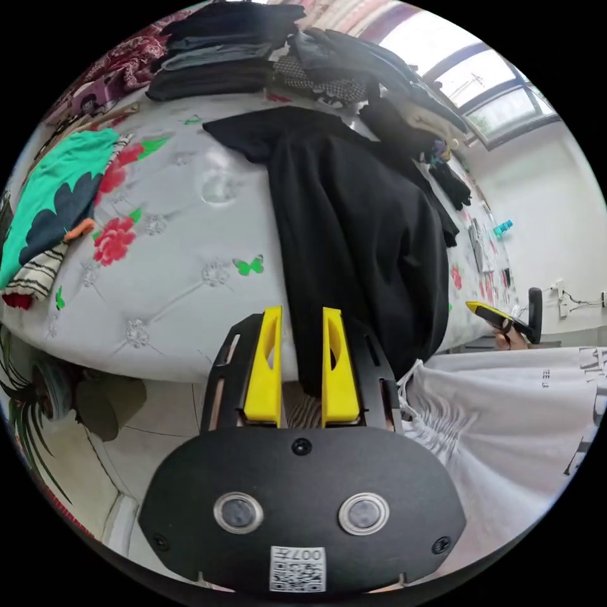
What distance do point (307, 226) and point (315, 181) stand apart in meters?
0.078

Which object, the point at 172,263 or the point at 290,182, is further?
the point at 290,182

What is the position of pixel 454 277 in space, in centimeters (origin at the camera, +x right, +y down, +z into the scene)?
(44.3, -9.4, 41.6)

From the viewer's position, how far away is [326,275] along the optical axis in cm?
23.0

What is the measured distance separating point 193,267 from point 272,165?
7.91 inches

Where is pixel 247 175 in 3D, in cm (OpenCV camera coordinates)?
(-9.2, -21.2, 22.8)

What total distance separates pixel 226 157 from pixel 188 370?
0.330 metres

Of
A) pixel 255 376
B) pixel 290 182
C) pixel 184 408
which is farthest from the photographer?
pixel 184 408

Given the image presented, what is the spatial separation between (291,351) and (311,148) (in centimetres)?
33.5

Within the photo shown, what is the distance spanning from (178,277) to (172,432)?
1.078m

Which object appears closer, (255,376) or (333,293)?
(255,376)

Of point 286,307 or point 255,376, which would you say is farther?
point 286,307

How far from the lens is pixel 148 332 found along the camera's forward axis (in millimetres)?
155

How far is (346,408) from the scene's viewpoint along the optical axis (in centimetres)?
6.3

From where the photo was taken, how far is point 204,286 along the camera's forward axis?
187 millimetres

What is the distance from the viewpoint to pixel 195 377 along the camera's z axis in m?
0.183

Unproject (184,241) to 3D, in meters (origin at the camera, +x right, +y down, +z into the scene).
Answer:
(-0.153, -0.086, 0.185)

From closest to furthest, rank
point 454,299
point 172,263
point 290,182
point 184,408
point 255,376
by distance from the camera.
1. point 255,376
2. point 172,263
3. point 290,182
4. point 454,299
5. point 184,408

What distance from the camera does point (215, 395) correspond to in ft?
0.215

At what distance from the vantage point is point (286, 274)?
22.4 centimetres

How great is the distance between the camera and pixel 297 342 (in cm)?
21.9

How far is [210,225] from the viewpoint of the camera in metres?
0.200

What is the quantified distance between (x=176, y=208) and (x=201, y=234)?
0.212 ft
